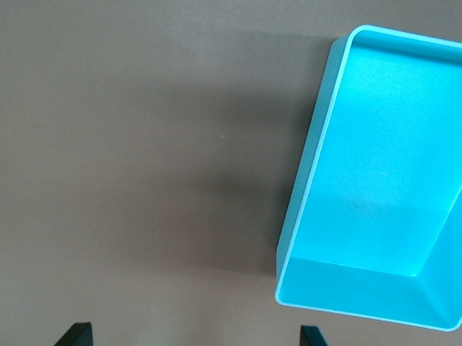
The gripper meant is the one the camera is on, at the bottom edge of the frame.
distance from fingertips to the turquoise bin at (397,229)?
[A] 42.6 centimeters
[B] 61.8 centimeters
A
